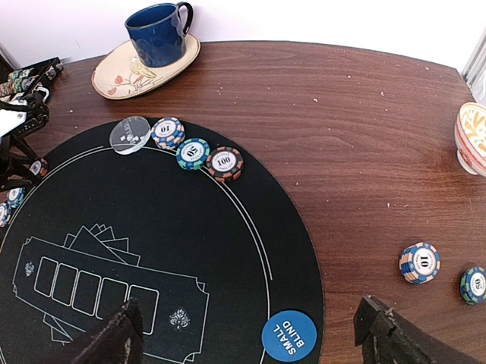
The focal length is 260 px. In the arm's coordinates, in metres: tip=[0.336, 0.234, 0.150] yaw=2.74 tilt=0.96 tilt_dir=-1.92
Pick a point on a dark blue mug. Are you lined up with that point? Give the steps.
Dark blue mug: pixel (156, 34)
Going straight down, the gripper lands at: (263, 319)
Gap right in the image ≈ -0.139 m
Gap up in the image ≈ 0.355 m
Image right, in the arm's axes = (cos(yaw), sin(yaw)) = (cos(2.74), sin(2.74)) = (-0.920, 0.391)
Image up, in the arm's axes = (-sin(yaw), cos(yaw)) = (-0.391, -0.920)
Move = gap right * image right + gap up * image up = -0.139 * (-0.920, 0.391) + 0.355 * (-0.391, -0.920) = (-0.011, -0.381) m
New position = tip + move = (0.336, 0.234) + (-0.011, -0.381) = (0.325, -0.147) m
Length of the move = sqrt((-0.011)^2 + (-0.381)^2) = 0.381 m
Lined up (within 0.02 m)? 0.381 >= 0.02, so no
